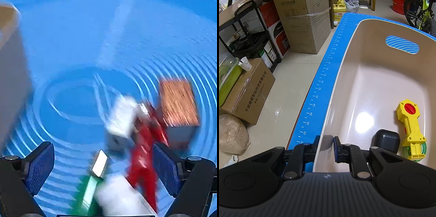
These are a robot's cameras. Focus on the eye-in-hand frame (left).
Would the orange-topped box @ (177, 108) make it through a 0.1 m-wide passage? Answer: yes
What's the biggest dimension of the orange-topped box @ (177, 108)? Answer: 0.082 m
